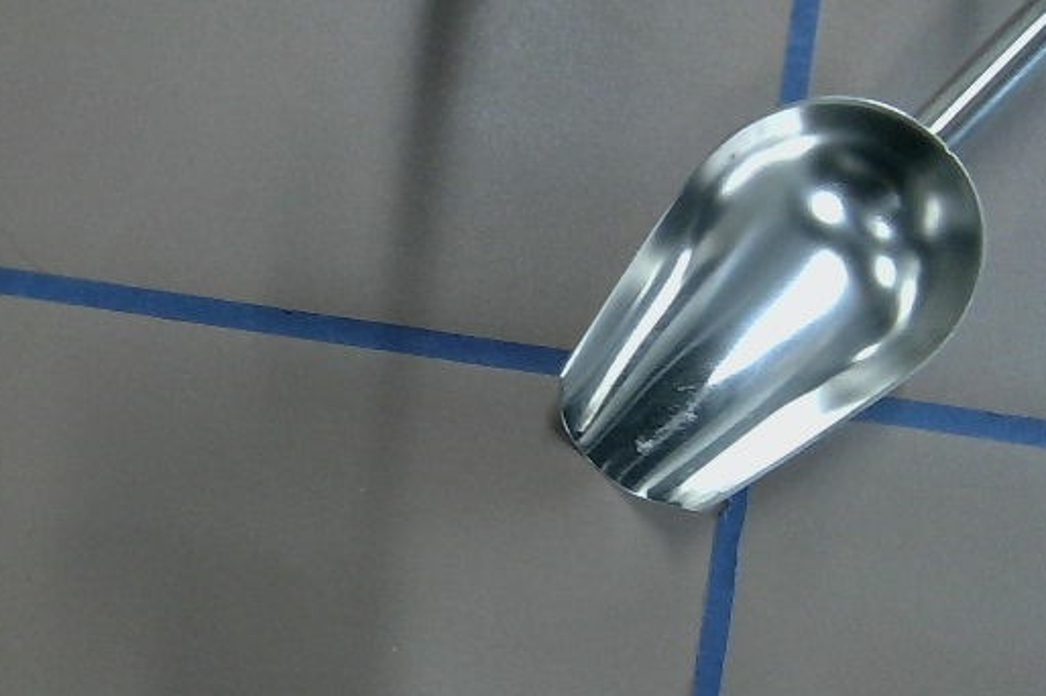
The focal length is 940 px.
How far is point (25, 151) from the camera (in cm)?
34.9
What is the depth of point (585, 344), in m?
0.339
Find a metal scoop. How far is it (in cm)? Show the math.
Position in the image: (810, 265)
Endpoints: (779, 112), (935, 346)
Size in pixels = sqrt((935 - 779)**2 + (346 - 112)**2) = 281 px
Physical size ~ 9.4 cm
Distance from the camera = focal length * physical size / size in pixels = 940 * 9.4 / 281 = 31.4 cm
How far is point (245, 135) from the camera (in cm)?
35.0
